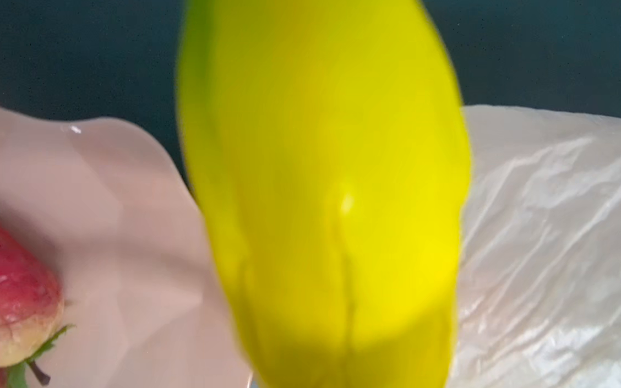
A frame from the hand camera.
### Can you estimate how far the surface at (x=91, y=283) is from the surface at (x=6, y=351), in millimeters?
A straight line from the surface at (x=6, y=351) to the surface at (x=91, y=283) would be 51 millimeters long.

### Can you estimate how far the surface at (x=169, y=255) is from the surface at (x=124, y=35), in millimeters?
A straight line from the surface at (x=124, y=35) to the surface at (x=169, y=255) would be 130 millimeters long.

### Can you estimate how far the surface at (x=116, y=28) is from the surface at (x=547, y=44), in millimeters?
A straight line from the surface at (x=547, y=44) to the surface at (x=116, y=28) would be 311 millimeters long.

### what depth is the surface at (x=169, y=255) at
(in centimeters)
The camera is separated from the surface at (x=169, y=255) by 22.0 centimeters.

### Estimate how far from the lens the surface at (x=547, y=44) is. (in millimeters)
The z-distance from the camera to the surface at (x=547, y=44) is 291 millimeters.

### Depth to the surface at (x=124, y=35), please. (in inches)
The z-distance from the camera to the surface at (x=124, y=35) is 9.7 inches.

